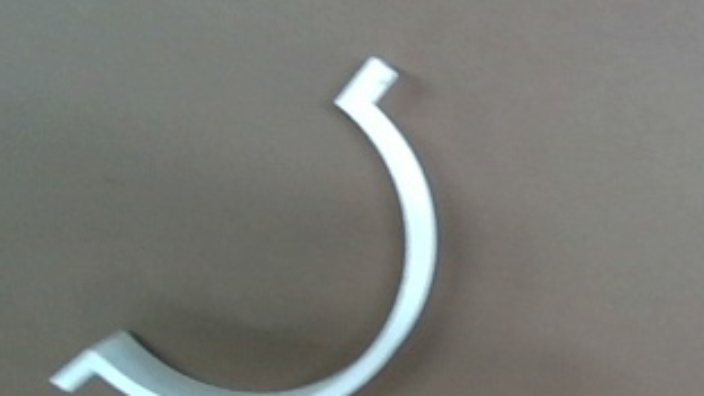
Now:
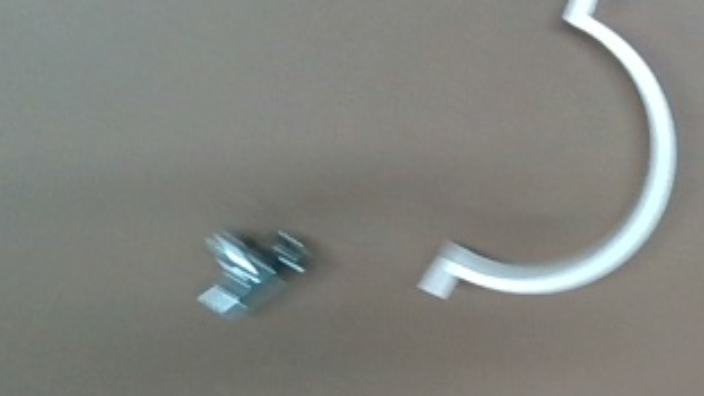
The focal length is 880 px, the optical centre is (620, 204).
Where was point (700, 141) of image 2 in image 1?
[467, 294]
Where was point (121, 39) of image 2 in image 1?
out of view
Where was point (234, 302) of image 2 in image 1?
out of view
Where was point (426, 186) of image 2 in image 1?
[109, 247]
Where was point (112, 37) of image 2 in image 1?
out of view
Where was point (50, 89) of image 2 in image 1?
out of view
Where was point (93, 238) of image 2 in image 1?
out of view
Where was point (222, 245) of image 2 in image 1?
out of view
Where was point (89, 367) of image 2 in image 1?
out of view
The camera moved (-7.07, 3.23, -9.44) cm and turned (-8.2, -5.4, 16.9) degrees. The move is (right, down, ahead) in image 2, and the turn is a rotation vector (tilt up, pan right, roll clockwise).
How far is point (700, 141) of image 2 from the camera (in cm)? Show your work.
Same point in image 1: (467, 294)
Lens distortion: small
Corrected for the turn = (467, 294) rotated by (8.2, 5.4, -16.9) degrees = (565, 197)
Shift in x = 565 - 700 = -135 px
Pixels from centre = 565 - 620 = -55 px
Depth = (focal length × move right - pixels from centre × move ahead) / shift = (880 × (-7.07) - (-55) × (-9.44)) / (-135) = (-6221.6 - 519.2) / (-135) = -6740.8 / (-135) = 49.9 cm
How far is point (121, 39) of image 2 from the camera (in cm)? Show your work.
Same point in image 1: out of view, so can't triangulate
Depth by eye ≈ 48.0 cm
